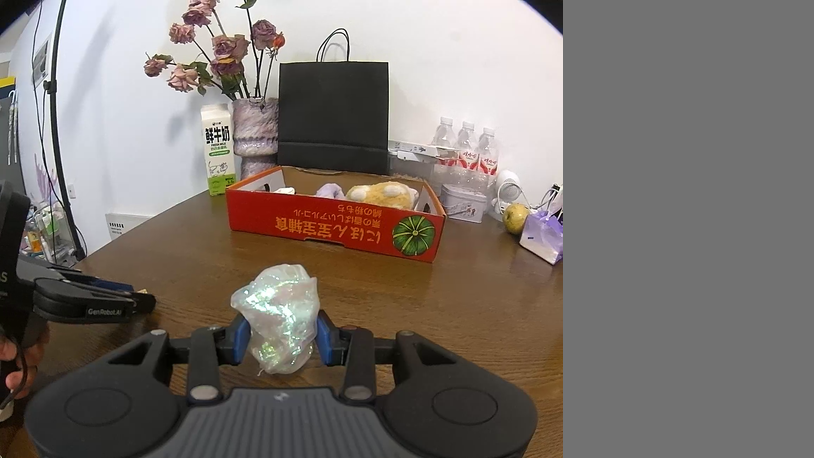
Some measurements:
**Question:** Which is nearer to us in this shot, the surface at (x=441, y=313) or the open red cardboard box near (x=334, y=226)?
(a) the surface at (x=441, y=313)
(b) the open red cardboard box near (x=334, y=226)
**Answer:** (a)

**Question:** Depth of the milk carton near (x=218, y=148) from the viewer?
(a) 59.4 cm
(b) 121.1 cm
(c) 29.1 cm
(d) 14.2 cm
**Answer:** (a)

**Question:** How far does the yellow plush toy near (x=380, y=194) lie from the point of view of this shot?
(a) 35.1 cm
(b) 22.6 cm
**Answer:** (a)

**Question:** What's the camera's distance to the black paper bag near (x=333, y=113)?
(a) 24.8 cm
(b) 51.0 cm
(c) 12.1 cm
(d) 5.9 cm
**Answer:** (b)

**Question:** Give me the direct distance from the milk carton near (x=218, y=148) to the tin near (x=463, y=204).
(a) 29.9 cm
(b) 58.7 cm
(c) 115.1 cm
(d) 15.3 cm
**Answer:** (b)

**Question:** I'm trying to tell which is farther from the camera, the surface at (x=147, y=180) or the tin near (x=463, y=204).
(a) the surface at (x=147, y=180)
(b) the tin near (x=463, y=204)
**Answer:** (a)

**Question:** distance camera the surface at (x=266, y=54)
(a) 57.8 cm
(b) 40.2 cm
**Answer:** (a)

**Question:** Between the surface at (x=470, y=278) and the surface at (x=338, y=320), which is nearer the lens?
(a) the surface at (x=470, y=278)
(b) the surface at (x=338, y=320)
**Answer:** (b)

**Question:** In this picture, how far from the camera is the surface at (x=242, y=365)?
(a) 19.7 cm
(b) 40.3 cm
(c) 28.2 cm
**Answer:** (a)

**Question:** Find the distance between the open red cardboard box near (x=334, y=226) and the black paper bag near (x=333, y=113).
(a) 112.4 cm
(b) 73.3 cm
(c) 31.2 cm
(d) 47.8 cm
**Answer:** (c)

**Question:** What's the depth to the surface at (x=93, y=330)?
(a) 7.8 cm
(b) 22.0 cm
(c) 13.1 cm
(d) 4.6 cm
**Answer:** (b)

